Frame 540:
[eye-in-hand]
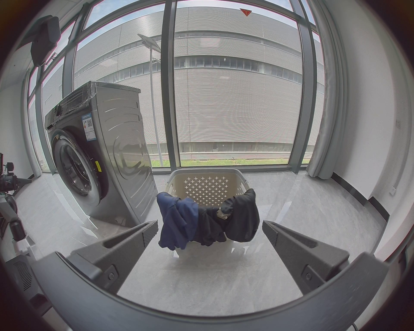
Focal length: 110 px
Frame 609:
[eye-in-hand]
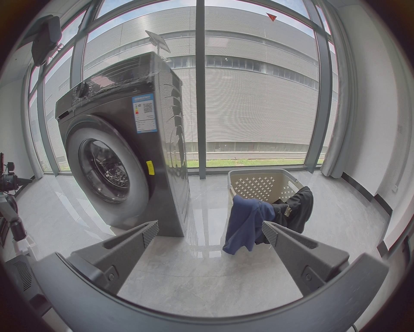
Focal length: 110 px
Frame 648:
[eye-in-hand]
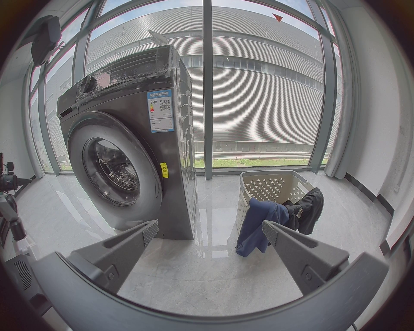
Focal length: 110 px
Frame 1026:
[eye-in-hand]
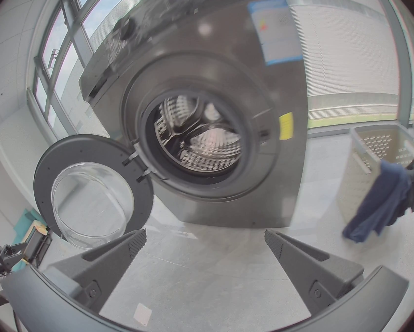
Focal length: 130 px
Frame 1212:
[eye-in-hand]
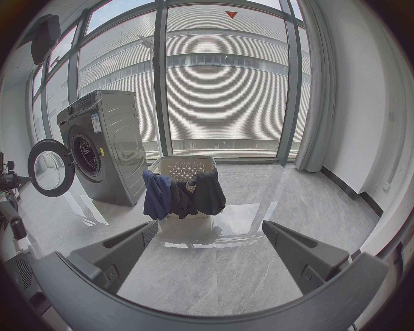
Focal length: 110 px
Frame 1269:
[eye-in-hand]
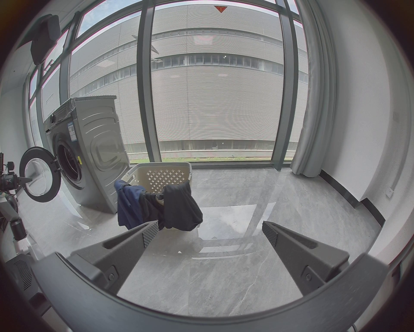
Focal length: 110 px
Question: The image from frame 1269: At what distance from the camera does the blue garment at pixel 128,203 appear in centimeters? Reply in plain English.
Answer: About 43 cm.

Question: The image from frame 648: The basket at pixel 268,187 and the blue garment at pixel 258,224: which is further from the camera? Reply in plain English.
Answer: Looks like the basket.

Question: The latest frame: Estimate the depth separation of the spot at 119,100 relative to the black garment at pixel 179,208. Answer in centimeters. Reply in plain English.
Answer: By about 49 cm.

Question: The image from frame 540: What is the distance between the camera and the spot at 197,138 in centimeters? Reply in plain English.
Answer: About 115 cm.

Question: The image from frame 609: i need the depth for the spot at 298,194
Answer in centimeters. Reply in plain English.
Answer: I'd estimate 39 cm.

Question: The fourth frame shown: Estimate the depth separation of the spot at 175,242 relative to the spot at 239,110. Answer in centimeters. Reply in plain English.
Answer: The spot at 175,242 is 39 cm farther back.

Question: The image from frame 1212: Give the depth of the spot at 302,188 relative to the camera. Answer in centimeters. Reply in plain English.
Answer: Looks like 91 cm.

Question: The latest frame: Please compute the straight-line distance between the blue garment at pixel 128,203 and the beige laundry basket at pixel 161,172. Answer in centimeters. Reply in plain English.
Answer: Best guess: 30 cm.

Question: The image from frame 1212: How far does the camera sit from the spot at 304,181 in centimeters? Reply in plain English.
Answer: Its depth is about 101 cm.

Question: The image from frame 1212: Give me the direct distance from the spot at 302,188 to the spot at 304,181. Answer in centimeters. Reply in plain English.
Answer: Looks like 16 cm.

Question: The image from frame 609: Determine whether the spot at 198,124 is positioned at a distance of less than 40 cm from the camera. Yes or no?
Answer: no

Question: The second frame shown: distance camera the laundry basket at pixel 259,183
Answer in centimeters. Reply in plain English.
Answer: It's roughly 64 cm from the lens.

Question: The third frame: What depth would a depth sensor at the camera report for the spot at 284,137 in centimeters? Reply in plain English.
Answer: Roughly 111 cm.

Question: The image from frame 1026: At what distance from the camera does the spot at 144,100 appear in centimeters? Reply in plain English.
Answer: Around 27 cm.

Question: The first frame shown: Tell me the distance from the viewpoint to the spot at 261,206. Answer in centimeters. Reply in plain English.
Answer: Maybe 79 cm.

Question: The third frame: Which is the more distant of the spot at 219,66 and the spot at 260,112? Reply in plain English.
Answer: I think the spot at 260,112.

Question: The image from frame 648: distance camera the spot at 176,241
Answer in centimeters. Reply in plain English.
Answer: Roughly 56 cm.

